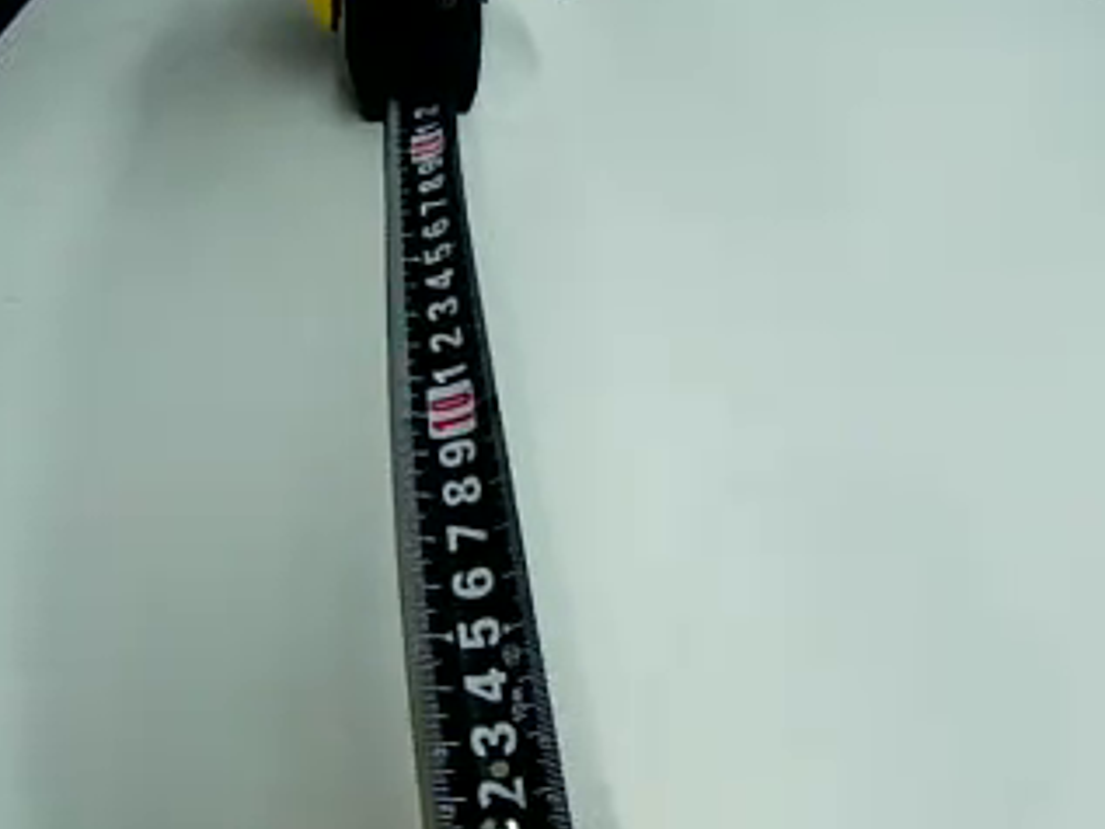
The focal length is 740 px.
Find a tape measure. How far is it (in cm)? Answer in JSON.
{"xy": [489, 757], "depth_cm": 12.5}
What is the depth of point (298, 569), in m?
0.153
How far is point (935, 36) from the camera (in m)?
0.280
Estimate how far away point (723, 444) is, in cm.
16.9
